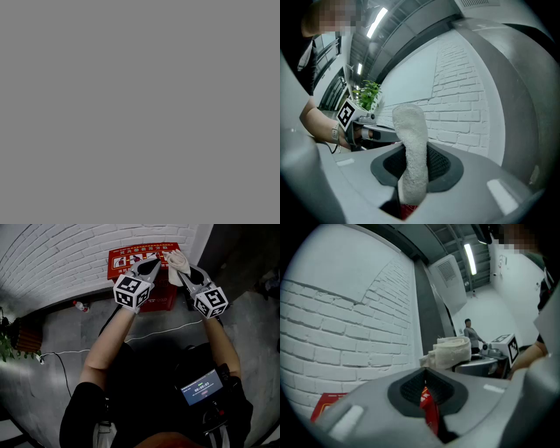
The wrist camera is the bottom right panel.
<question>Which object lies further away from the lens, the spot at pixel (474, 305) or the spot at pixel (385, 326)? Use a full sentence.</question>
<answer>Between the spot at pixel (474, 305) and the spot at pixel (385, 326), the one lying at greater depth is the spot at pixel (474, 305).</answer>
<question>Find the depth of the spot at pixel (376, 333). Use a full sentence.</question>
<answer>The distance between the lens and the spot at pixel (376, 333) is 302 mm.</answer>
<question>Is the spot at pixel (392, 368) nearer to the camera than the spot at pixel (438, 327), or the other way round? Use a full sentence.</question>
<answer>The nearer to the camera, of the spot at pixel (438, 327) and the spot at pixel (392, 368), is the spot at pixel (392, 368).</answer>
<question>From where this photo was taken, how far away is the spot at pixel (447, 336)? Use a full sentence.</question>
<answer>Measured from the camera, the spot at pixel (447, 336) is 466 mm away.</answer>
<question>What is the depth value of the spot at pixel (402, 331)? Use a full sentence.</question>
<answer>Relative to the camera, the spot at pixel (402, 331) sits at a depth of 443 mm.</answer>
